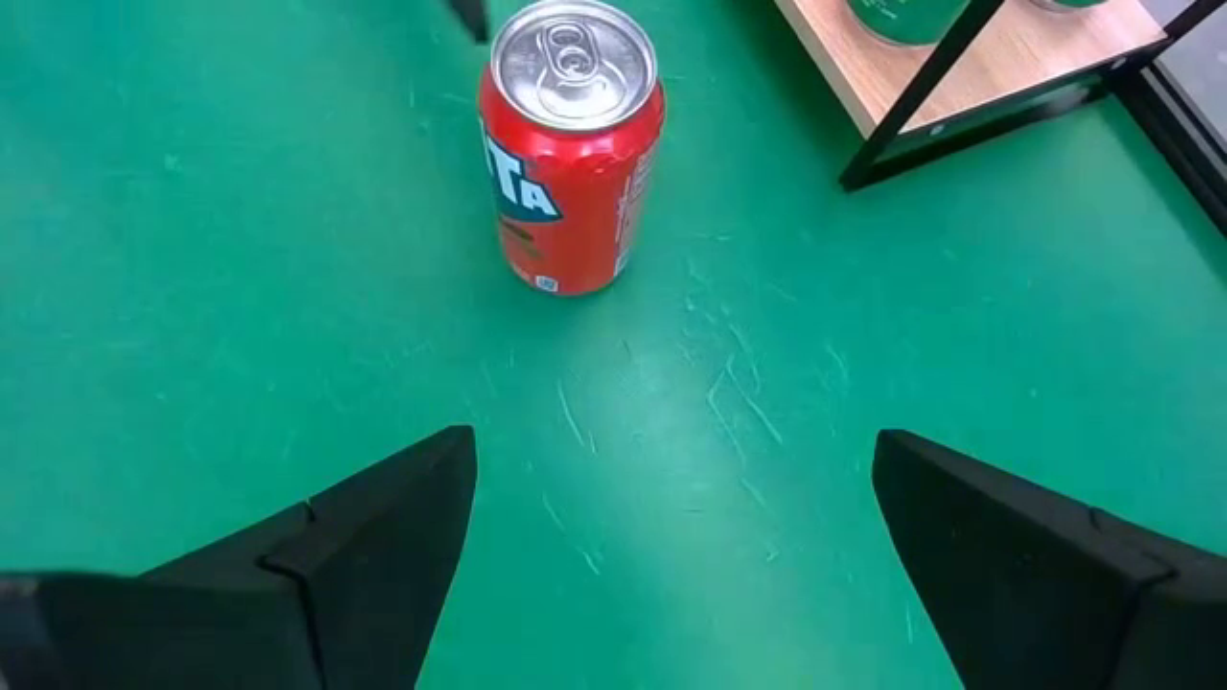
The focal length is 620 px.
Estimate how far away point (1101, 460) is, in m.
0.309
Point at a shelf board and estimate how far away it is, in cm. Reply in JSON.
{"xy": [1038, 45], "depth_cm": 33.5}
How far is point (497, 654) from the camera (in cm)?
25.3
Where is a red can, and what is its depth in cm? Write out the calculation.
Pixel: (572, 96)
Edge pixels: (486, 147), (654, 147)
Size in the image = 654 - 486 = 168 px
Actual size ~ 5.6 cm
Depth = focal length * actual size / size in the image = 620 * 5.6 / 168 = 20.7 cm
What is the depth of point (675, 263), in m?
0.319
